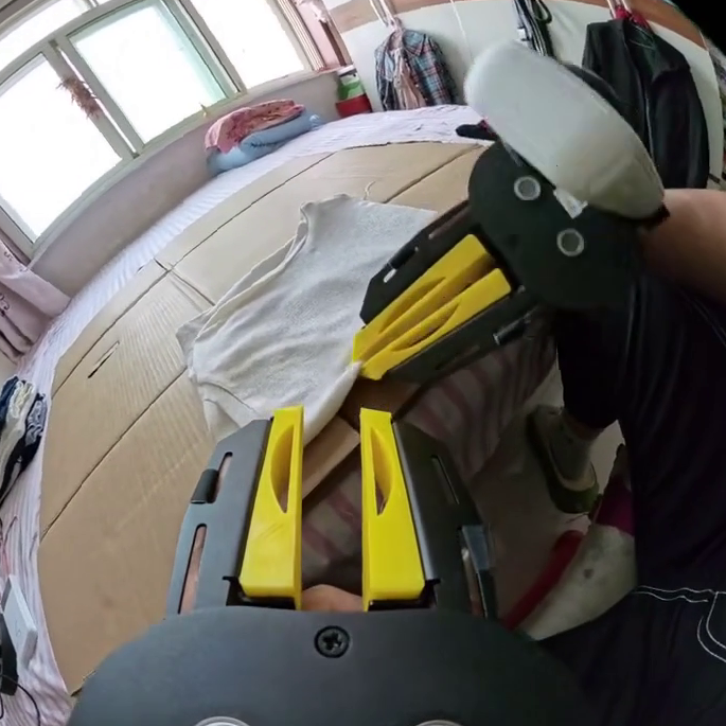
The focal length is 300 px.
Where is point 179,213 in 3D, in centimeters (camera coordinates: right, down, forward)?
(-110.7, -99.2, 155.4)

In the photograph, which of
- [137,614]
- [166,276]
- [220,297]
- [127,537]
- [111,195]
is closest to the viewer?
[137,614]

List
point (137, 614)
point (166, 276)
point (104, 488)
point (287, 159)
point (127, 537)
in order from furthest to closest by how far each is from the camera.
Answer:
point (287, 159) → point (166, 276) → point (104, 488) → point (127, 537) → point (137, 614)

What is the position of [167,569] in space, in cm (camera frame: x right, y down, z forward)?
(-20.6, 21.6, 22.2)

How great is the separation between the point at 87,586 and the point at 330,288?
0.55m

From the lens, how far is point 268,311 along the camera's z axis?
1.325ft

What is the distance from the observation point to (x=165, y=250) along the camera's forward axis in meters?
0.99

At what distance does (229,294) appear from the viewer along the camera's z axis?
484mm

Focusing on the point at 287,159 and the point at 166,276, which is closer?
the point at 166,276

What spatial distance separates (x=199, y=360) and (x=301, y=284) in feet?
0.59

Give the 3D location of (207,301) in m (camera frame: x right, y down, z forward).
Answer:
(-0.309, -0.133, 0.549)

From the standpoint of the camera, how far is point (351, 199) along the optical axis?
54.3 cm

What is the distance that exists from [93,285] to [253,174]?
4.243 ft

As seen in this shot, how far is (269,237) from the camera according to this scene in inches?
25.27

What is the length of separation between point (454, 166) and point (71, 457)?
1.05m

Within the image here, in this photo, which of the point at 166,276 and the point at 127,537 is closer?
the point at 127,537

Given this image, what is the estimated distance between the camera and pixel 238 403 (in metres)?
0.31

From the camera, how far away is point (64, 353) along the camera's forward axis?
2.747ft

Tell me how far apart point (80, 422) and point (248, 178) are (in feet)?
4.68

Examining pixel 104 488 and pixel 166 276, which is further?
pixel 166 276

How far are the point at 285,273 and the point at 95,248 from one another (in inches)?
94.54

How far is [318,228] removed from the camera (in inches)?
19.32

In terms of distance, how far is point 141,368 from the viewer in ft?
1.60
